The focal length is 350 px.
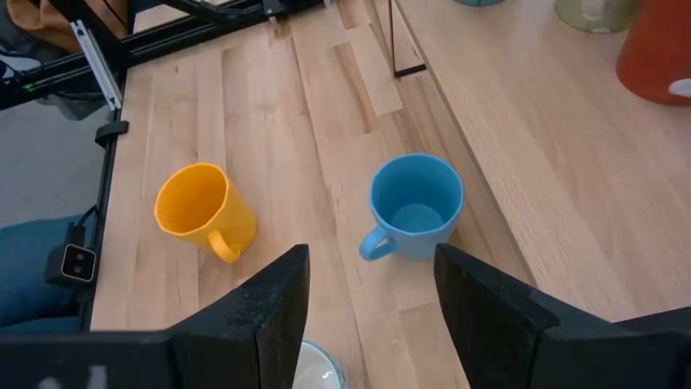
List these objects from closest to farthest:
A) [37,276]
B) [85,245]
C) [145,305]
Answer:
[145,305], [85,245], [37,276]

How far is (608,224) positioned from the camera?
9.23 inches

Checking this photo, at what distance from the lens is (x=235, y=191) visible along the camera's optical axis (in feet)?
1.33

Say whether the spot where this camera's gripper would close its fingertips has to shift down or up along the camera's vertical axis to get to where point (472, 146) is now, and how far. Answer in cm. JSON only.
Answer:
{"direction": "up", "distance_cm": 6.1}

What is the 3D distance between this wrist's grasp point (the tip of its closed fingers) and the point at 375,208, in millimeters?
237

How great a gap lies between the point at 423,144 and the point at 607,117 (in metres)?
0.22

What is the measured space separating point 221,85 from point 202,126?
9.0 cm

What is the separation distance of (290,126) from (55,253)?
0.35 meters

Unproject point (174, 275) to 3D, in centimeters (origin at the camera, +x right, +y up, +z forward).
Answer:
(-21.7, -9.9, 45.4)

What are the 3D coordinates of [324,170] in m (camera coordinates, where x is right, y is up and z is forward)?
(-0.024, 0.039, 0.483)

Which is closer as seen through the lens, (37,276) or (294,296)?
(294,296)

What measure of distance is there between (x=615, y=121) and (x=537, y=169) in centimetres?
7.4

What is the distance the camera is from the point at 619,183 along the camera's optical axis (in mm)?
246

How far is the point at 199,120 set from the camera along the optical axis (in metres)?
0.58

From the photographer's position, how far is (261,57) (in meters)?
0.62

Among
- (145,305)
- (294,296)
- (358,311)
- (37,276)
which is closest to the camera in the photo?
(294,296)

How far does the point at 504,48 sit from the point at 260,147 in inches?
13.57

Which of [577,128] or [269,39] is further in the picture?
[269,39]

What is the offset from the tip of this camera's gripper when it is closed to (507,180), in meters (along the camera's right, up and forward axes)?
(0.115, 0.032, 0.155)

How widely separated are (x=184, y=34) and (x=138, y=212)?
381 mm

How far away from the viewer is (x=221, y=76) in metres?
0.62

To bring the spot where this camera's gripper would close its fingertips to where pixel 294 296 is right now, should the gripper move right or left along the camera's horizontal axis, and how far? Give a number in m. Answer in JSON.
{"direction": "left", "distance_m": 0.022}

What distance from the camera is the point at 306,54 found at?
0.60m

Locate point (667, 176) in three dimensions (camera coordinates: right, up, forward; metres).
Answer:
(0.226, 0.015, 0.241)

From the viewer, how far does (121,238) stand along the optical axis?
1.634 ft

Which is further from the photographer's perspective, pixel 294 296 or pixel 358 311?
pixel 358 311

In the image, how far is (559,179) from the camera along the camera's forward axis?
10.05 inches
